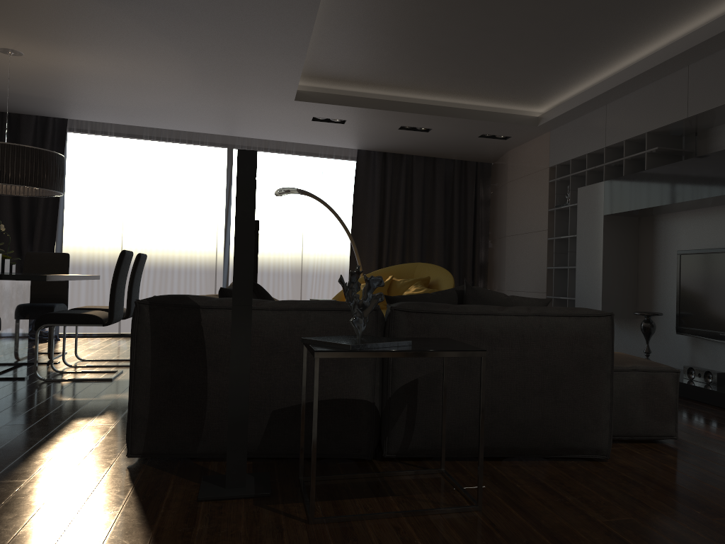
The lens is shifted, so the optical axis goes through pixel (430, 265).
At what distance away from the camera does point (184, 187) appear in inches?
309

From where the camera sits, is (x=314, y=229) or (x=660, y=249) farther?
(x=314, y=229)

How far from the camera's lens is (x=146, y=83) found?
5605mm

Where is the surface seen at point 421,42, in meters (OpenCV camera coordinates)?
(-0.07, -1.77, 4.96)

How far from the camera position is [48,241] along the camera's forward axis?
7225 mm

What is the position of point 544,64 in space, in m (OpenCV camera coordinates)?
(0.98, -1.73, 5.37)

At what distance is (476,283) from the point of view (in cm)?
897

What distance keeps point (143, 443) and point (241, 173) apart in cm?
123

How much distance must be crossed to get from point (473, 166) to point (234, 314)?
693 cm

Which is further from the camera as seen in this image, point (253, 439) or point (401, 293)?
point (401, 293)

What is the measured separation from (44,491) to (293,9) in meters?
3.04

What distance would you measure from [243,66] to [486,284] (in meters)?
5.01

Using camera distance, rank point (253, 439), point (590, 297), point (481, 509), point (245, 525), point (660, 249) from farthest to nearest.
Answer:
1. point (590, 297)
2. point (660, 249)
3. point (253, 439)
4. point (481, 509)
5. point (245, 525)

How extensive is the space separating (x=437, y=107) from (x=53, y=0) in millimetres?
3506

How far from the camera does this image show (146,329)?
2.61 meters

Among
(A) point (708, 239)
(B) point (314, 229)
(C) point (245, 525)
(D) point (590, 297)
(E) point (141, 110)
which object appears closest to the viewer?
(C) point (245, 525)

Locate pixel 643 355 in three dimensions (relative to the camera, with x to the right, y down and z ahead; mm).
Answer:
(1978, 831, 5787)

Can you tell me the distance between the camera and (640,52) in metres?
5.03

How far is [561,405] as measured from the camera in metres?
2.77

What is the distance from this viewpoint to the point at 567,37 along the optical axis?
4759mm

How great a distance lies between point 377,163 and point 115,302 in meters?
4.43

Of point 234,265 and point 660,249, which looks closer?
point 234,265

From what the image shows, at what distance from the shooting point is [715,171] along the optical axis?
4438 millimetres
